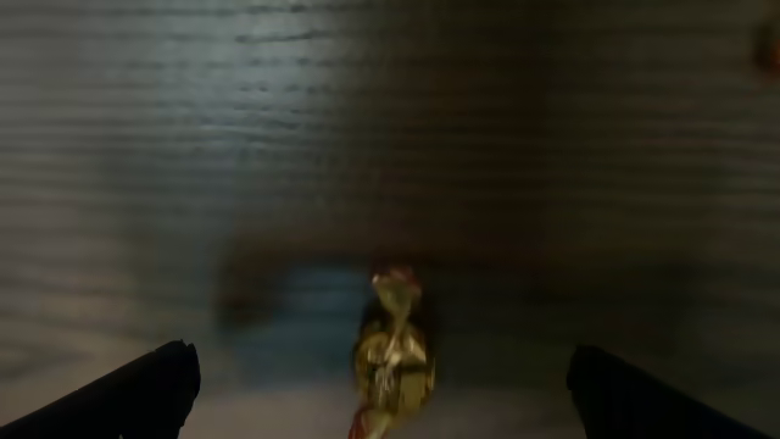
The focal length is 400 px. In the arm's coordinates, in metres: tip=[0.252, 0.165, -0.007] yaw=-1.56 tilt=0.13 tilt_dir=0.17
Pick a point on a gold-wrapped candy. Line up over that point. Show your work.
Gold-wrapped candy: at (390, 351)
Spot straight below the gripper: (389, 345)
Offset right in the image ≈ 0.001 m
Offset up in the image ≈ 0.000 m
Image right, in the arm's axes = (cos(yaw), sin(yaw)) = (cos(-1.56), sin(-1.56)) = (0.011, -1.000)
Image up, in the arm's axes = (-sin(yaw), cos(yaw)) = (1.000, 0.011)
Move = offset right × image right + offset up × image up = 0.001 × (0.011, -1.000) + 0.000 × (1.000, 0.011) = (0.000, -0.001) m
Goal = tip + move = (0.252, 0.165) + (0.000, -0.001) = (0.252, 0.164) m
Length of the move = √(0.000² + (-0.001)²) = 0.001 m
Lined up already (within 0.02 m)? 0.001 < 0.02, so yes
